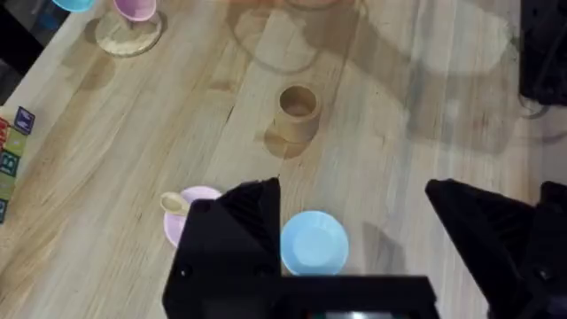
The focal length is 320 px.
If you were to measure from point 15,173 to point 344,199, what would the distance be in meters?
0.42

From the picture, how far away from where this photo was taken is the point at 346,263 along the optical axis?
366 mm

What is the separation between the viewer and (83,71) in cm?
47.6

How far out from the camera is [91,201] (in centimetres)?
39.9

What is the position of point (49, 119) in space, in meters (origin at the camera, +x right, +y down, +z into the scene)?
(-0.320, -0.060, 0.446)

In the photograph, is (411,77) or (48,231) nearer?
(48,231)

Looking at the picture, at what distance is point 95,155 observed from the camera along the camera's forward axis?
42.3 cm

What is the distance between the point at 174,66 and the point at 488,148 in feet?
1.47

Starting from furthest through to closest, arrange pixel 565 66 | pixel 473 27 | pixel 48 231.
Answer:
pixel 473 27 > pixel 565 66 > pixel 48 231

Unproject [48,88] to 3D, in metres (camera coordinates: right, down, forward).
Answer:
(-0.336, -0.108, 0.466)

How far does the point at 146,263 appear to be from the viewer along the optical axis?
370mm

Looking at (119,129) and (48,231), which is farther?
(119,129)

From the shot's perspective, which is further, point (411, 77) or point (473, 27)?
point (473, 27)

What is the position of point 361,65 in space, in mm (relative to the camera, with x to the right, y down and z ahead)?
(117, -143, 472)

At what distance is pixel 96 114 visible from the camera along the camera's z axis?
1.468 feet

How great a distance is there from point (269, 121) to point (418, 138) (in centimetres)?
19.8

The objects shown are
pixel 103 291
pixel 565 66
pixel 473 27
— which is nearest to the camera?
pixel 103 291

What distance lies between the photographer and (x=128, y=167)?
0.41 meters

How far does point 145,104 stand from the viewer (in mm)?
453

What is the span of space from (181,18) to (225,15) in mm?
71

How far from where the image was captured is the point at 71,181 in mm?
410

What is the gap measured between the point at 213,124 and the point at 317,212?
0.18m

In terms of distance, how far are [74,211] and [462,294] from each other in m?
0.46
